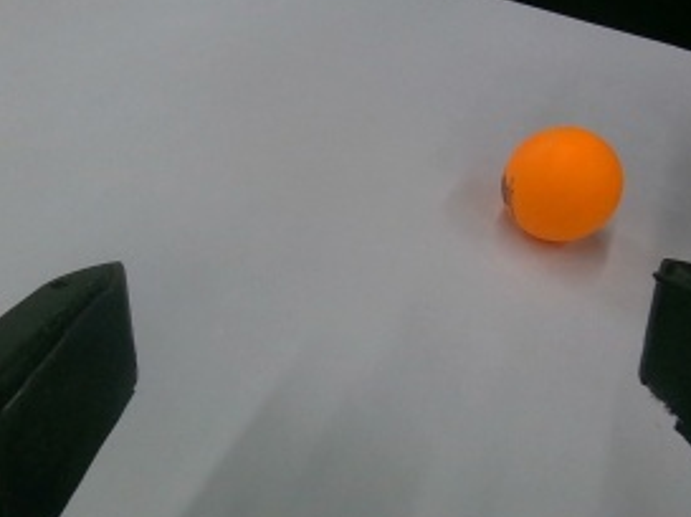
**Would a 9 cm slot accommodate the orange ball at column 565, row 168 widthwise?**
Yep.

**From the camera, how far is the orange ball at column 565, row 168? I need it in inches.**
Depth: 7.0 in.

